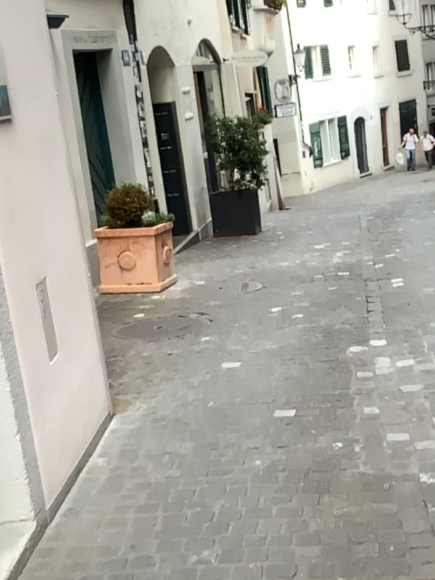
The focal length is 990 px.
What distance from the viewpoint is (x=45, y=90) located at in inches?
161

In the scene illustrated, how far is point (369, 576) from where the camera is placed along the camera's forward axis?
9.73 feet

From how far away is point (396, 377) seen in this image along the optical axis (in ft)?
16.2

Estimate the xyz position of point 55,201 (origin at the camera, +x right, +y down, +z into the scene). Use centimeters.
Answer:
(-68, -37, 422)

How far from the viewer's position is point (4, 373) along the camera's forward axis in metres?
3.42

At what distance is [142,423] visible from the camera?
183 inches

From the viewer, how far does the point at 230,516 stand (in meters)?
3.50

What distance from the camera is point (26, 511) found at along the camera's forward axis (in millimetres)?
3411

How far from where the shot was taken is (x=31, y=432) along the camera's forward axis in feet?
11.5

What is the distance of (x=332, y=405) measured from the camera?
15.3 ft
